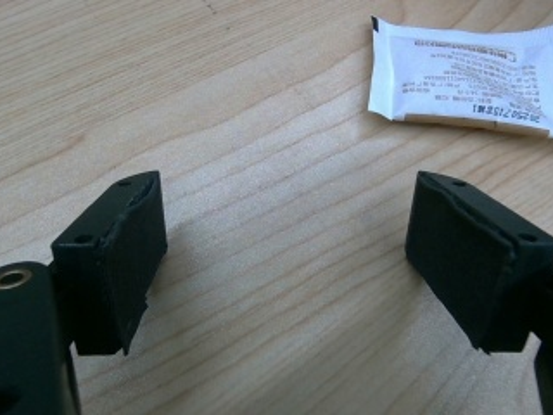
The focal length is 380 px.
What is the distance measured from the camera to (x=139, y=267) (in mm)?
77

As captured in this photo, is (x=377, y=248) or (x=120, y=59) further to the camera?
(x=120, y=59)

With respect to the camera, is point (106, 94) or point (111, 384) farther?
point (106, 94)

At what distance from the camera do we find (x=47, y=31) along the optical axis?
136 millimetres

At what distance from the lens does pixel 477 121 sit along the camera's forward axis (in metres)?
0.119

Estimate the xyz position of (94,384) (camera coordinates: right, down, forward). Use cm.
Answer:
(-4.3, 4.2, 8.7)

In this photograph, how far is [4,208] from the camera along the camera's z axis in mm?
105

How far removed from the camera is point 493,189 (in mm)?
116

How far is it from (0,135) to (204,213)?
7.2 cm

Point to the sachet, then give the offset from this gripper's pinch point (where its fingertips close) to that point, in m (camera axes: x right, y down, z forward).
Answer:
(477, 80), offset (0.065, -0.037, 0.016)

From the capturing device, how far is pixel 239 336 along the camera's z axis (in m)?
0.094

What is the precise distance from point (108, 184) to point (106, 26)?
6.9 cm

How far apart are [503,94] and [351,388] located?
0.101m

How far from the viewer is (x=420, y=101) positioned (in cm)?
12.0

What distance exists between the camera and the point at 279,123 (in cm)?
12.3

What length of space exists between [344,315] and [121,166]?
78mm

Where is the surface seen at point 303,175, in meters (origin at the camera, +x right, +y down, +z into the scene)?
(0.008, -0.010, 0.115)

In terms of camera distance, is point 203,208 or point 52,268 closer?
point 52,268
